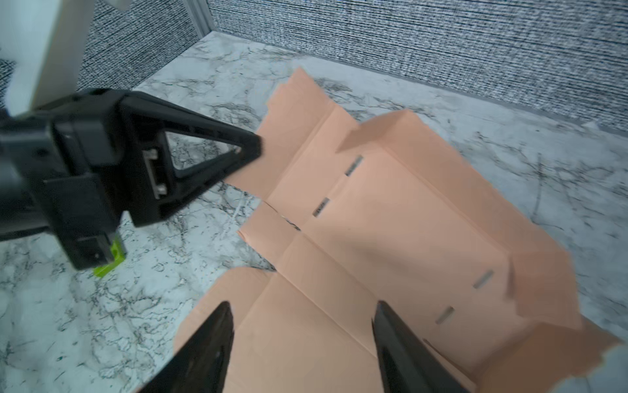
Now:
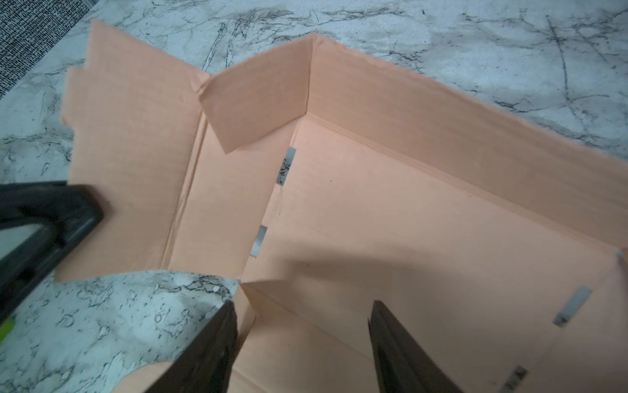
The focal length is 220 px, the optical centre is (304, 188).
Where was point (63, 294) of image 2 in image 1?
[158, 249]
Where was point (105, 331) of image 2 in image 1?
[183, 282]
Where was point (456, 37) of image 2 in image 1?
[467, 149]
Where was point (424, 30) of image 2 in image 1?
[445, 136]
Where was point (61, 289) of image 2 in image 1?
[157, 245]
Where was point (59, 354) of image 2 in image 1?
[152, 287]
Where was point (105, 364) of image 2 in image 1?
[181, 303]
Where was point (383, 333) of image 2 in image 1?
on the gripper
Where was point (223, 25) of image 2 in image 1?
hidden
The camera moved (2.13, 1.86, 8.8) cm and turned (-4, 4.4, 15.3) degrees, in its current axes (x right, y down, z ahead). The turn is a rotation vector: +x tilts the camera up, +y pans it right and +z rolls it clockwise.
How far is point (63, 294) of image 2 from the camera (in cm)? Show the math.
Same point in image 1: (158, 249)
Lens distortion: small
Without the rotation = (158, 249) rotated by (4, -4.4, -15.3) degrees = (157, 275)
Shift in x = 157 - 63 = 94 px
Pixels from centre = 157 - 304 = -147 px
Depth = (focal length · move right - pixels from centre · move ahead) / shift = (220 · 2.13 - (-147) · 8.8) / 94 = (468.6 - (-1293.6)) / 94 = 1762.2 / 94 = 18.7 cm
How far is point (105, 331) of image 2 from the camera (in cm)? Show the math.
Same point in image 1: (183, 282)
Lens distortion: small, but non-square pixels can throw off triangulation
Depth by eye ≈ 17.0 cm
